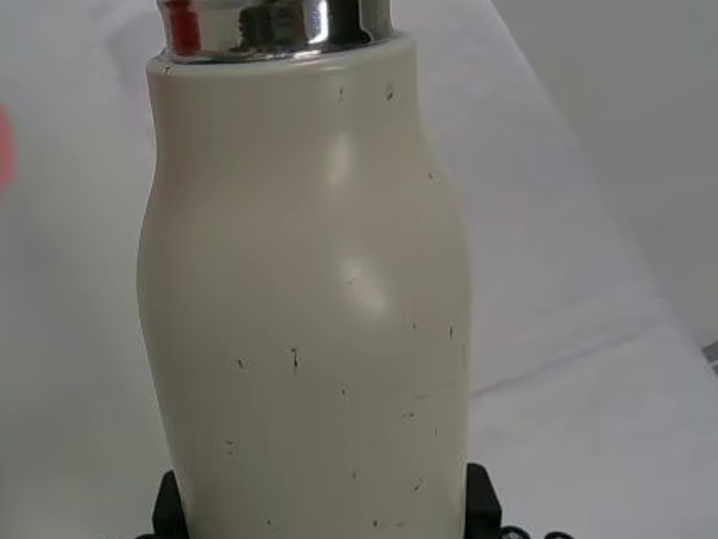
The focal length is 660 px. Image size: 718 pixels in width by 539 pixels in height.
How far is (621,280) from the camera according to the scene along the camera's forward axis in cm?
54.1

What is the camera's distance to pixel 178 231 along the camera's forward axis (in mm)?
118

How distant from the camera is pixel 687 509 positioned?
0.535 metres

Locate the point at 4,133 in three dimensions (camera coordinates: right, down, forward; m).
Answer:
(-0.082, -0.032, 0.146)

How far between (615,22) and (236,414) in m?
0.720

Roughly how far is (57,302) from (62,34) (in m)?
0.290

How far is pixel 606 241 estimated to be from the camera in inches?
21.38

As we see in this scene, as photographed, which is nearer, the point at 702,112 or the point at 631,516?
the point at 631,516

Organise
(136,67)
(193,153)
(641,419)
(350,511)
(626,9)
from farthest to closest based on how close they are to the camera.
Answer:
(626,9)
(136,67)
(641,419)
(350,511)
(193,153)

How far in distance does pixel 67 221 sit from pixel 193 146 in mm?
260

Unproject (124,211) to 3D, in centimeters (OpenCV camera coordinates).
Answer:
(-15.3, -3.8, 42.0)

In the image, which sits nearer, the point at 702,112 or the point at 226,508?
the point at 226,508

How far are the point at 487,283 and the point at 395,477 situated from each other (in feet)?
1.399

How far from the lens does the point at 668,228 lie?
74.4 centimetres

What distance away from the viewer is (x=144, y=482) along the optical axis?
0.921 ft

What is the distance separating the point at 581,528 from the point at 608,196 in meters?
0.267

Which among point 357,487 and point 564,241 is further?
point 564,241

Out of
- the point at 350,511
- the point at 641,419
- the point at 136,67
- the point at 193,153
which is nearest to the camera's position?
the point at 193,153

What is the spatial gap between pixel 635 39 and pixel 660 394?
1.278 ft

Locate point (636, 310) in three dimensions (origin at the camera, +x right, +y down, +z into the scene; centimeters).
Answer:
(21.8, 3.3, 53.9)

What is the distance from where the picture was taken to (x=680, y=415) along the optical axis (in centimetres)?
53.7

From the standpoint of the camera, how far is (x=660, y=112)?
28.72 inches

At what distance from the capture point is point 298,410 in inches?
4.82
